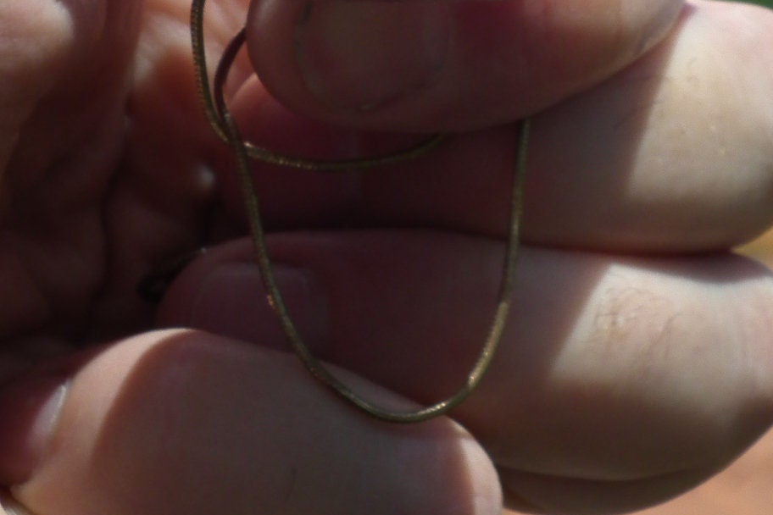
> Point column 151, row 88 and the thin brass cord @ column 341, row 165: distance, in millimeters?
27
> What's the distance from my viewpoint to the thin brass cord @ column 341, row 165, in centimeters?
20
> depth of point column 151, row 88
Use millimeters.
222
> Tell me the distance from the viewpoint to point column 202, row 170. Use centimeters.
23
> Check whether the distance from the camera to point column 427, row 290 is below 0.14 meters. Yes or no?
no
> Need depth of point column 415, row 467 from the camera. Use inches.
8
